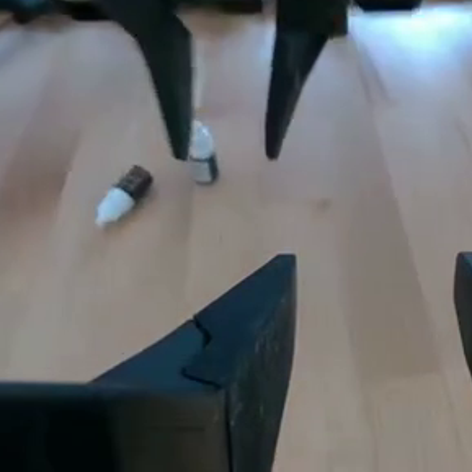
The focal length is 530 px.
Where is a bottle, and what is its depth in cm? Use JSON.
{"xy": [203, 146], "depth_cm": 35.9}
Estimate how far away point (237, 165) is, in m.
0.39
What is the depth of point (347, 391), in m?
0.27
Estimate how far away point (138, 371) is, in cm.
6.1
